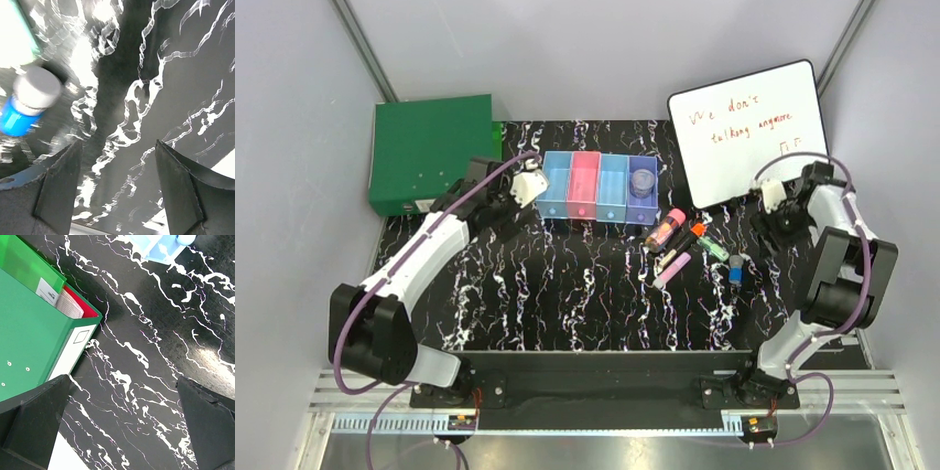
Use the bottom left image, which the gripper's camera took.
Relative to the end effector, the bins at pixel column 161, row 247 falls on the right.
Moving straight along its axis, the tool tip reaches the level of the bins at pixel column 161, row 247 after 12.0 cm.
